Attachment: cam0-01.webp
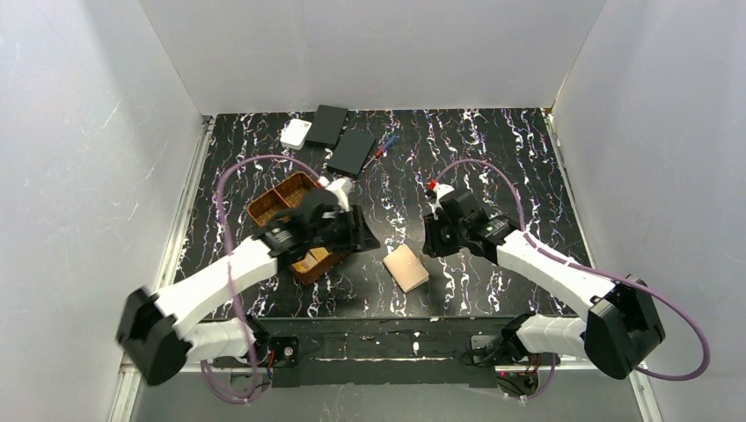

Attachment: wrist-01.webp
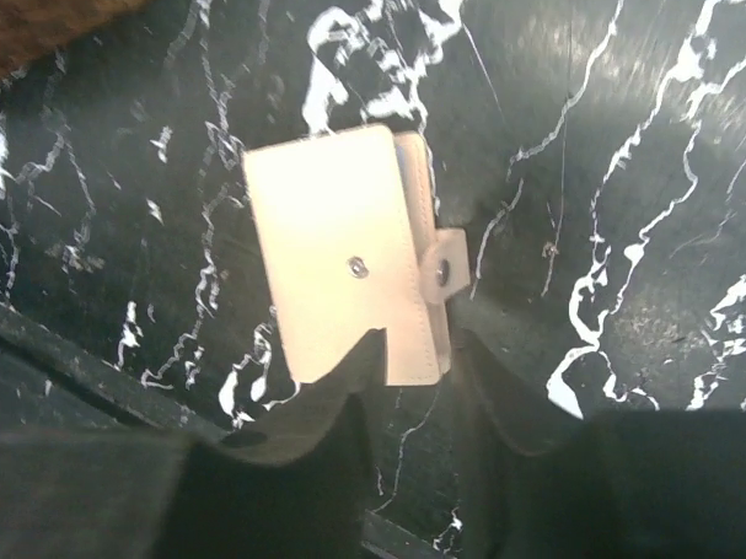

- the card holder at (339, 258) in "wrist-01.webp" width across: 8.8 cm
